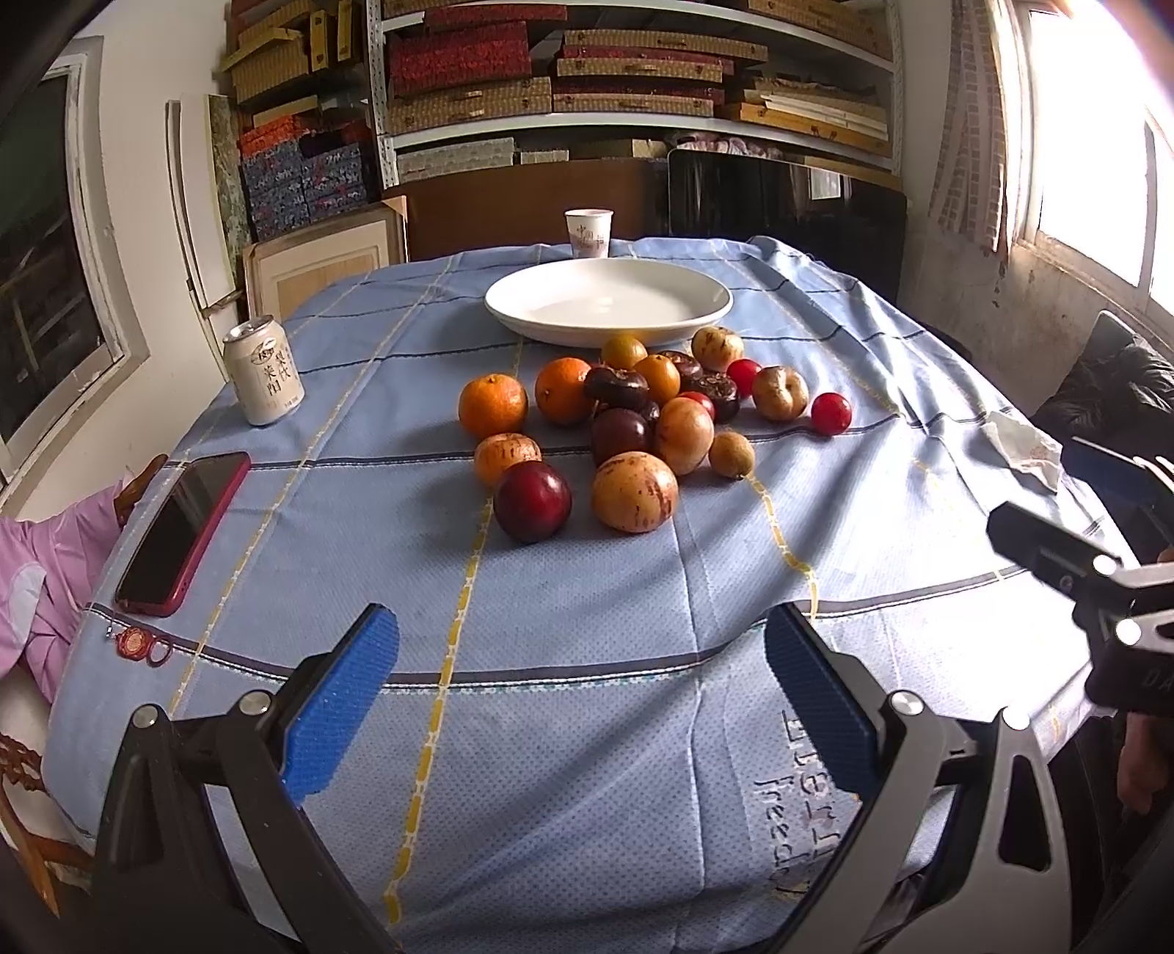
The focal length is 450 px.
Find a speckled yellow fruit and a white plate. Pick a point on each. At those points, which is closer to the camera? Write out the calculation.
Speckled yellow fruit: at (635, 492), depth ≈ 21.8 cm
White plate: at (610, 301), depth ≈ 48.8 cm
Depths: 21.8 < 48.8
Answer: speckled yellow fruit
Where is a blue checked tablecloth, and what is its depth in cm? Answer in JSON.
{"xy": [588, 624], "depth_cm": 18.3}
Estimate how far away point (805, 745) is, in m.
0.127
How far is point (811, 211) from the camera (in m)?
1.207
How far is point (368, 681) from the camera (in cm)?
8.9
